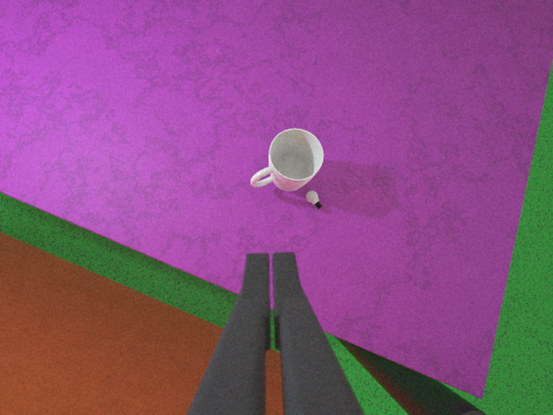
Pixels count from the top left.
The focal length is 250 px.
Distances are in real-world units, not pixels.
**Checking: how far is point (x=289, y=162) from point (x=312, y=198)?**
7.9 cm.

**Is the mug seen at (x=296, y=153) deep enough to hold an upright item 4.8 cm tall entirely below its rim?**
Yes.

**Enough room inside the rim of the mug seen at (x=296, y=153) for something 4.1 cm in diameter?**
Yes.

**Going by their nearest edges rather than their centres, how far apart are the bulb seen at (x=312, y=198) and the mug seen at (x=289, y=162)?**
1.4 cm.

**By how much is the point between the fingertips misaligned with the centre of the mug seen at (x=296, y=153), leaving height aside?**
15.8 cm.

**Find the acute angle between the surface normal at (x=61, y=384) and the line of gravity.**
90°.

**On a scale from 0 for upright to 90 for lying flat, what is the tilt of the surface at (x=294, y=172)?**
90°.

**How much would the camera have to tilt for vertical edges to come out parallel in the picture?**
78°.

